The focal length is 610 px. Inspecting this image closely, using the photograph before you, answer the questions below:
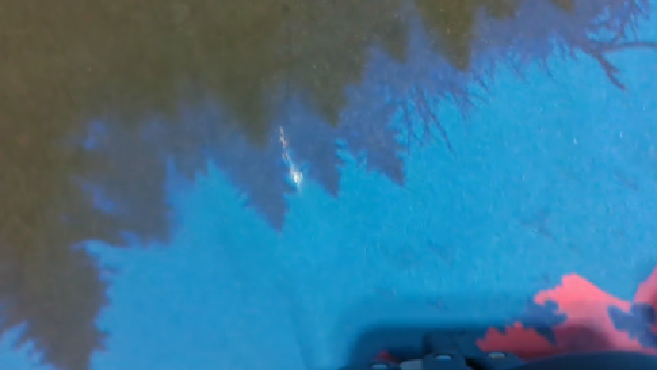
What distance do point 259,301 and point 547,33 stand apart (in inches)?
5.89

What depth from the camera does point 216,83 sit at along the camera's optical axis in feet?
0.760

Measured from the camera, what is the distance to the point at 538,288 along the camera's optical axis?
226 millimetres

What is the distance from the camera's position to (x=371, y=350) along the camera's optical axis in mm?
222

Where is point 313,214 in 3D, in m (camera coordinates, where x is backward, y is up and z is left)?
(-0.227, -0.011, 0.006)

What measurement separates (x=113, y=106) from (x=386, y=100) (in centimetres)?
10.2

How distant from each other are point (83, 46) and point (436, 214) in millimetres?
145

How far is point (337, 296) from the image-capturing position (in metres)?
0.224

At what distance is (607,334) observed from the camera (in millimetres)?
225

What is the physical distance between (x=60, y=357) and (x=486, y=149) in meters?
0.173

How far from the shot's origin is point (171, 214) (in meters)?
0.226

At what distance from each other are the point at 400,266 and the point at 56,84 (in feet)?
0.470

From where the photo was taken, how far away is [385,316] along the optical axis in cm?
22.4

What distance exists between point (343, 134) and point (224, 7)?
66mm

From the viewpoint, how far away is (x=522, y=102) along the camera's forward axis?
0.233 m

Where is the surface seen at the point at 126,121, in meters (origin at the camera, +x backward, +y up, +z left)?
(-0.230, 0.023, 0.074)

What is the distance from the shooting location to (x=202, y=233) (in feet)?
0.741

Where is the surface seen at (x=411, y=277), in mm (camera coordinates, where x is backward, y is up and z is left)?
(-225, -34, -31)
